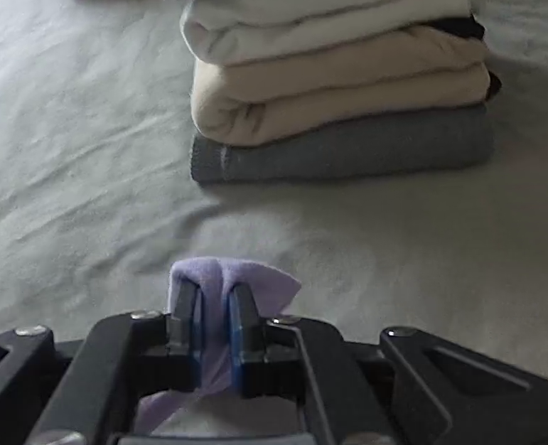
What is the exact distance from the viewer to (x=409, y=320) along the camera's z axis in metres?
0.26

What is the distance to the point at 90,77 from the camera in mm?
492

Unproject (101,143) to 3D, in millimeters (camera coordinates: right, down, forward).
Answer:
(-140, -63, 411)

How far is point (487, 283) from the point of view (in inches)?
10.64

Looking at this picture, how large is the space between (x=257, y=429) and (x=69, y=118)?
1.111 ft

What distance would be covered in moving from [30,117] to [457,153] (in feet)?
1.25

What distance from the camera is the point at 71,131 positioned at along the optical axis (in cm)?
43.2

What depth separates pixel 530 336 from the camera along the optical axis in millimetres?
243

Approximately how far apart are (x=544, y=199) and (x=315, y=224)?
146 mm

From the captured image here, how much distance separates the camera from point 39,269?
325 mm

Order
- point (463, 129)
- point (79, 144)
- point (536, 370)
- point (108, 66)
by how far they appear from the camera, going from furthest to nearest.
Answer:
point (108, 66) > point (79, 144) > point (463, 129) > point (536, 370)

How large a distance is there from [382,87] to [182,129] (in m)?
0.17

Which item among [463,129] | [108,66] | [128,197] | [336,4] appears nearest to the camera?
[336,4]

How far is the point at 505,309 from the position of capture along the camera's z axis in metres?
0.26

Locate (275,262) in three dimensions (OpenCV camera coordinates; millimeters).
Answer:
(1, 23, 303)

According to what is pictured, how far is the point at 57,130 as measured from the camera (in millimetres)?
436

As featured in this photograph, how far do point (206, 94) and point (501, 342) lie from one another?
226 mm

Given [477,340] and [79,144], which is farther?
[79,144]

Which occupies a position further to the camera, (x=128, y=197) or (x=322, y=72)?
(x=128, y=197)

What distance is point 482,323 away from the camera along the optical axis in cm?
25.4

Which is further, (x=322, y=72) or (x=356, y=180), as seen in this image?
(x=356, y=180)

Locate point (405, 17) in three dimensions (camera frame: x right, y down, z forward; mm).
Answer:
(78, -116, 283)
